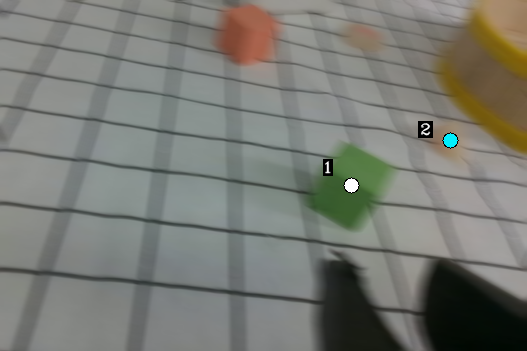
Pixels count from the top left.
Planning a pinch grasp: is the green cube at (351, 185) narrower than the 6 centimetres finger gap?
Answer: yes
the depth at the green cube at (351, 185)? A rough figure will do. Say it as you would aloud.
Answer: twenty-six centimetres
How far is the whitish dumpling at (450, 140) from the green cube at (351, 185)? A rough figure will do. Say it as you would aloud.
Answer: sixteen centimetres
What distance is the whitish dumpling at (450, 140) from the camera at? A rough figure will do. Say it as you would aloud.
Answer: thirty-seven centimetres
